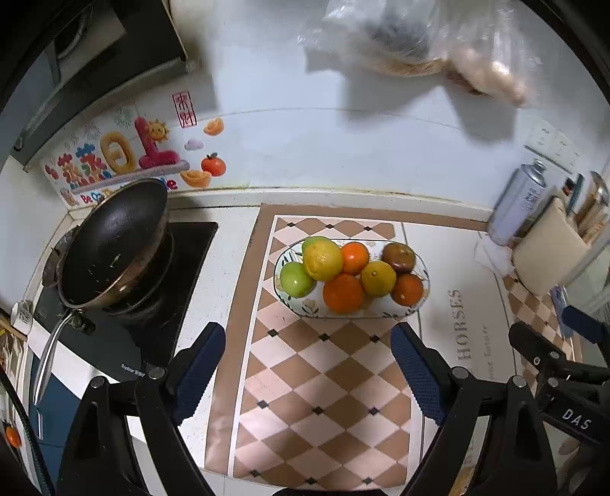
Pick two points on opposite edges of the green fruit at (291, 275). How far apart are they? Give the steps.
Actual span ~ 5.9 cm
Edge pixels: (284, 265), (305, 295)
Span in the image = sqrt((305 - 284)**2 + (295 - 265)**2) = 37 px
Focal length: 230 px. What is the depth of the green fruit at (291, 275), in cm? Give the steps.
Distance from the camera = focal length * actual span / span in the image = 230 * 5.9 / 37 = 36.7 cm
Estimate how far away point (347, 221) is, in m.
0.502
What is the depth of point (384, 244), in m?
0.432
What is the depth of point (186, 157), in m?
0.442
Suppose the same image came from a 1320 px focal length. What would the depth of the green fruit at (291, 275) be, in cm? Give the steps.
Distance from the camera = focal length * actual span / span in the image = 1320 * 5.9 / 37 = 210.5 cm
